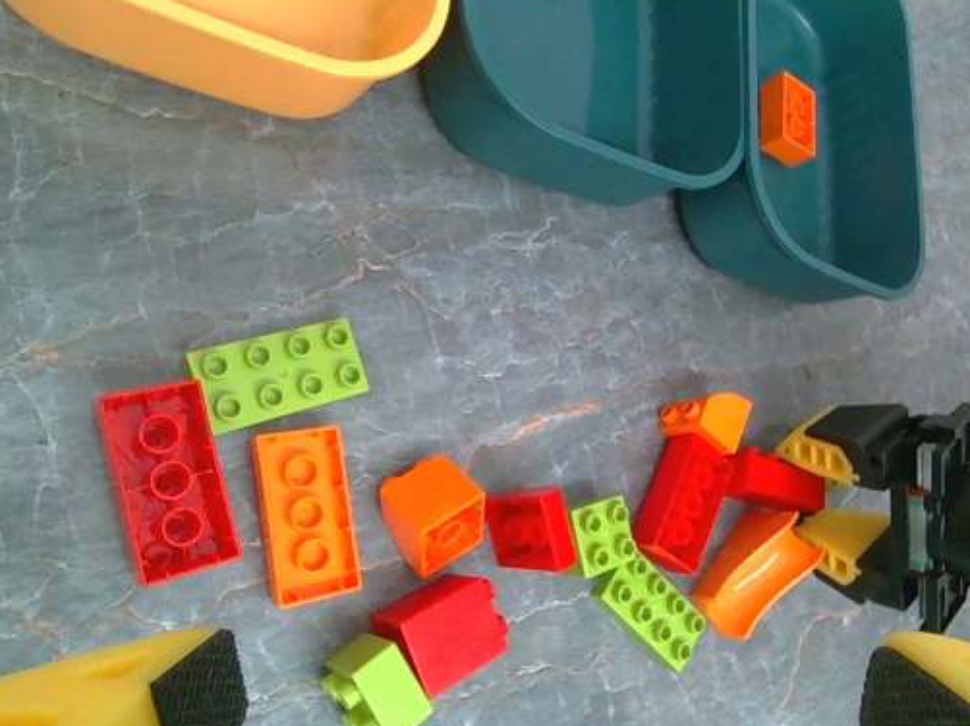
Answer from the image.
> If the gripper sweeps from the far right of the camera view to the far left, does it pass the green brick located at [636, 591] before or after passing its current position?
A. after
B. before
B.
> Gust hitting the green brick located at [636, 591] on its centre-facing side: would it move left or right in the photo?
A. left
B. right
B.
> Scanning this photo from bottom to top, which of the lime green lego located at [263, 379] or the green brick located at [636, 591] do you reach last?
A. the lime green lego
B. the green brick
A.
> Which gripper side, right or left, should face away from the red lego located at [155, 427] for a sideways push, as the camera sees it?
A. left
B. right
B.
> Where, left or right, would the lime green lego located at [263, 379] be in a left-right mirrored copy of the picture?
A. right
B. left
A.
